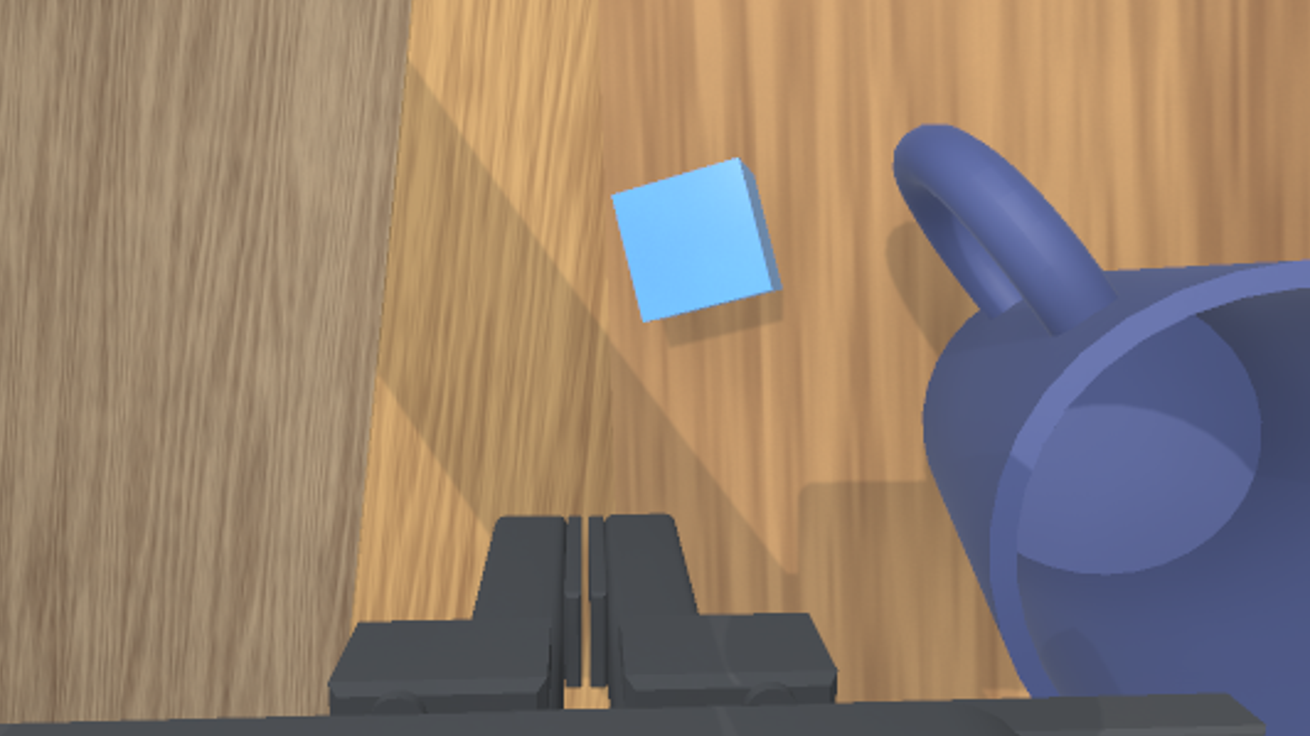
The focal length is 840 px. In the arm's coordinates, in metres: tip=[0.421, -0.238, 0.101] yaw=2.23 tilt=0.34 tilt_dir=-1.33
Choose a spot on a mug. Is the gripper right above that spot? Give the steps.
Mug: at (1239, 508)
Going straight down, the gripper lands at: (683, 454)
Offset right in the image ~ 0.119 m
Offset up in the image ~ -0.003 m
Image right, in the arm's axes = (cos(yaw), sin(yaw)) = (cos(2.23), sin(2.23)) = (-0.612, 0.790)
Image up, in the arm's axes = (-sin(yaw), cos(yaw)) = (-0.790, -0.612)
Move = offset right * image right + offset up * image up = 0.119 * (-0.612, 0.790) + (-0.003) * (-0.790, -0.612) = (-0.070, 0.096) m
Target = tip + move = (0.421, -0.238) + (-0.070, 0.096) = (0.351, -0.142) m
Distance to move = sqrt((-0.070)**2 + 0.096**2) = 0.119 m
Lined up (within 0.02 m)? 0.119 >= 0.02, so no
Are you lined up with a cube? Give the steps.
Cube: at (698, 240)
Going straight down, the gripper lands at: (683, 454)
Offset right in the image ~ 0.008 m
Offset up in the image ~ 0.053 m
Image right, in the arm's axes = (cos(yaw), sin(yaw)) = (cos(2.23), sin(2.23)) = (-0.612, 0.790)
Image up, in the arm's axes = (-sin(yaw), cos(yaw)) = (-0.790, -0.612)
Move = offset right * image right + offset up * image up = 0.008 * (-0.612, 0.790) + 0.053 * (-0.790, -0.612) = (-0.047, -0.026) m
Target = tip + move = (0.421, -0.238) + (-0.047, -0.026) = (0.374, -0.264) m
Distance to move = sqrt((-0.047)**2 + (-0.026)**2) = 0.054 m
Lined up (within 0.02 m)? 0.054 >= 0.02, so no
